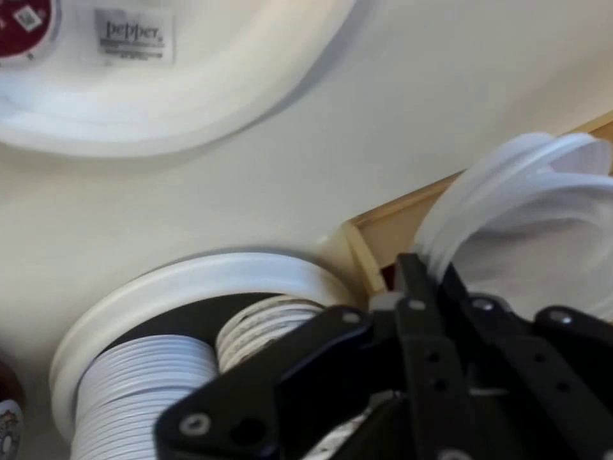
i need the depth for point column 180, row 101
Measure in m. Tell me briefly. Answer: Point column 180, row 101 lies at roughly 0.231 m from the camera.
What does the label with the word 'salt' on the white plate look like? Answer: The label actually says 'pepper', in dark letters on a small pale grey rectangle.
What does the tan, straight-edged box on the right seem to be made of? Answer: It seems to be made of light-coloured wood.
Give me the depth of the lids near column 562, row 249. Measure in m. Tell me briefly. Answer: The lids near column 562, row 249 is at a depth of 0.175 m.
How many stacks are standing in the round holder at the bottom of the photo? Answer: There are two stacks in the round holder.
